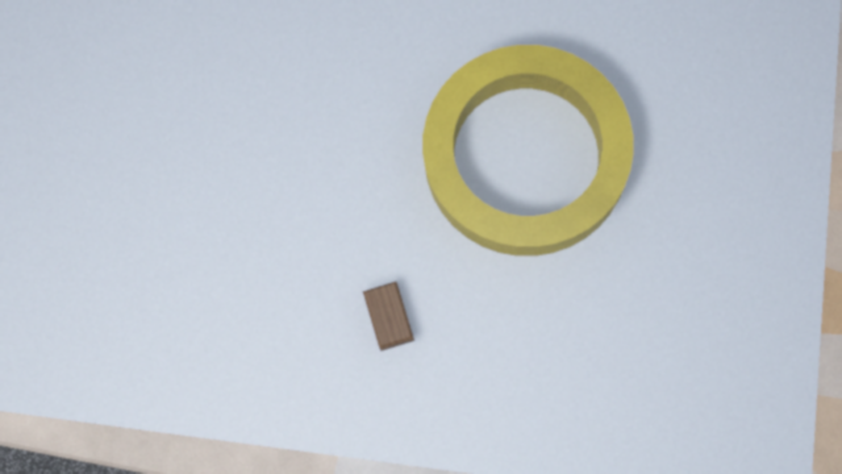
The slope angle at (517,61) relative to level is 0 deg.
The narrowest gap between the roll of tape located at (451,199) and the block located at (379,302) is 1.7 inches.
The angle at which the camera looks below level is 77 deg.
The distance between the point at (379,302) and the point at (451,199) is 2.5 inches.
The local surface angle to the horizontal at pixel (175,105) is 0 deg.
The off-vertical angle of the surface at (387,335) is 89 deg.
